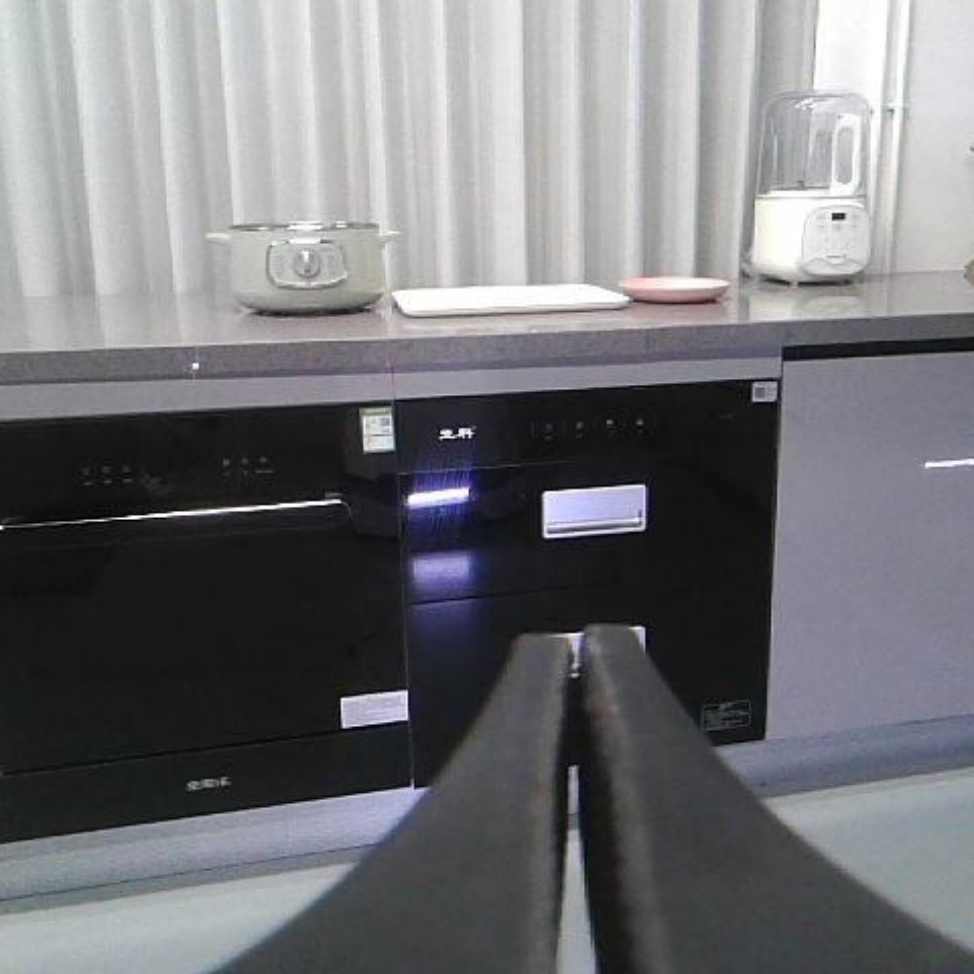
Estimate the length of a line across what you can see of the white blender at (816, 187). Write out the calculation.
Physical size ≈ 22.1 cm
Edge pixels: (757, 187), (865, 187)
Size in the image = 865 − 757 = 108 px
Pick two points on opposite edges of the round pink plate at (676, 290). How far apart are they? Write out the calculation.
Physical size ≈ 18.1 cm
Edge pixels: (621, 290), (727, 290)
Size in the image = 727 − 621 = 106 px
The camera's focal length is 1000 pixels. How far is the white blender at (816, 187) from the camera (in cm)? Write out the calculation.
Depth = focal length × physical size ÷ size in the image = 1000 × 22.1 ÷ 108 = 204.6 cm
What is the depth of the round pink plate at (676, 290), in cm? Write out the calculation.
Depth = focal length × physical size ÷ size in the image = 1000 × 18.1 ÷ 106 = 170.8 cm
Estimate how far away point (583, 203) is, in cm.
203.4
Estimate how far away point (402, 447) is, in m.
1.43
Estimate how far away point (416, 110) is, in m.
1.94
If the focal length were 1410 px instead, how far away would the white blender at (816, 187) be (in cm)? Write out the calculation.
Depth = focal length × physical size ÷ size in the image = 1410 × 22.1 ÷ 108 = 288.5 cm
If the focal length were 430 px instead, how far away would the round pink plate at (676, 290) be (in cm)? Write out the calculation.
Depth = focal length × physical size ÷ size in the image = 430 × 18.1 ÷ 106 = 73.4 cm
